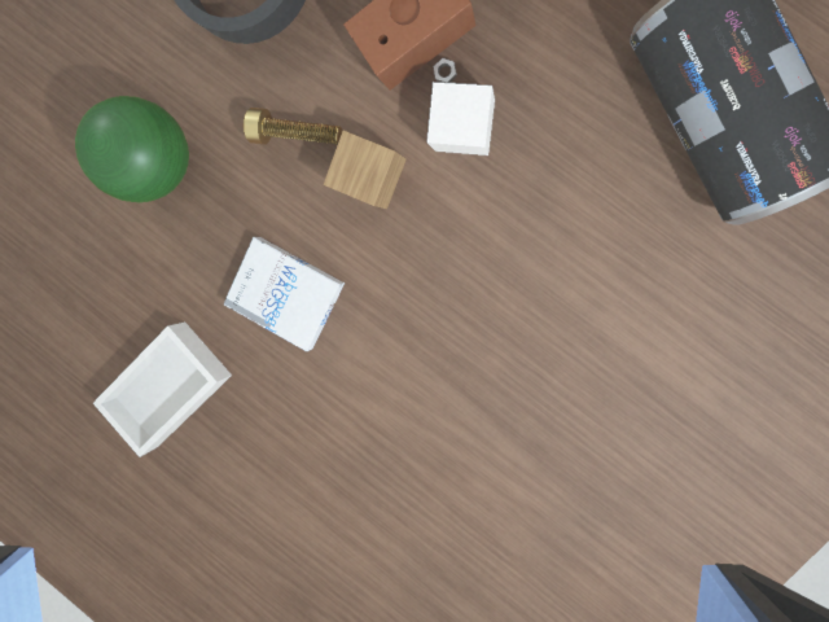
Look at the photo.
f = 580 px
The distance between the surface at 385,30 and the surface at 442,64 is 44 mm.
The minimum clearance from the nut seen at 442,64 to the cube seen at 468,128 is 7 mm.
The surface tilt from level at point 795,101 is 18°.
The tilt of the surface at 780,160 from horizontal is 14°.
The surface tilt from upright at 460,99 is 90°.
